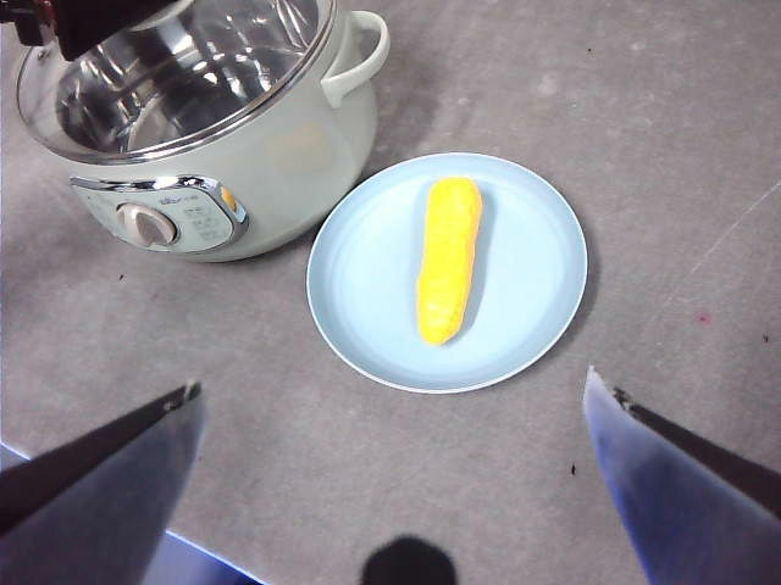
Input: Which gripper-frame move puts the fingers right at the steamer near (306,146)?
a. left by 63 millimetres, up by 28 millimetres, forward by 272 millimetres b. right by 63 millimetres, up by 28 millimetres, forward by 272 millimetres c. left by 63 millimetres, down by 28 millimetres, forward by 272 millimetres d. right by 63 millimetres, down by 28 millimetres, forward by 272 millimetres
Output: a
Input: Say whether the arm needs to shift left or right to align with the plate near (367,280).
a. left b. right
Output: a
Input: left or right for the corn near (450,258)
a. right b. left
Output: a
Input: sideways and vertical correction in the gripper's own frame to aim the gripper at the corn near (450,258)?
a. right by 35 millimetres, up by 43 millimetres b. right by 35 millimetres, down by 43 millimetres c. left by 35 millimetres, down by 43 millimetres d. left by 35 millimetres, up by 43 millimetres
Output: b
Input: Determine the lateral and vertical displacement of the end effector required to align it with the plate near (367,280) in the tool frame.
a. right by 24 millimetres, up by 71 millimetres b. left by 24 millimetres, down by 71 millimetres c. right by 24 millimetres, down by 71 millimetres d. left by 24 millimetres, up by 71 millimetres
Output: b
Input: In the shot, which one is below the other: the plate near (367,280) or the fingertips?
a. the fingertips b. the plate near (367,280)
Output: a
